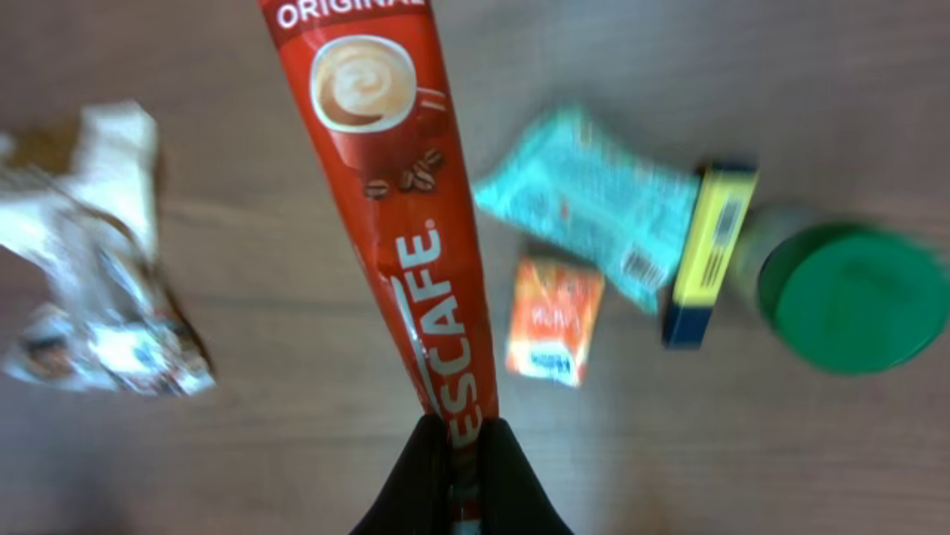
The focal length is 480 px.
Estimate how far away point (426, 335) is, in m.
0.079
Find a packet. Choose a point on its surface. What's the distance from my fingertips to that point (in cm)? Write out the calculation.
Where the fingertips would meet: at (469, 442), depth ~ 9.5 cm
Packet: at (582, 193), depth ~ 27.0 cm
Forward = object depth - fingertip depth = 27.0 - 9.5 = 17.5 cm
Right of the fingertips ~ 6.3 cm
Down from the fingertips ~ -7.5 cm
Straight-line distance = sqrt(forward**2 + right**2 + down**2) = sqrt(17.5**2 + 6.3**2 + (-7.5)**2) = 20.1 cm
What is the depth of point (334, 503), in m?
0.411
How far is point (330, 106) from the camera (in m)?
0.066
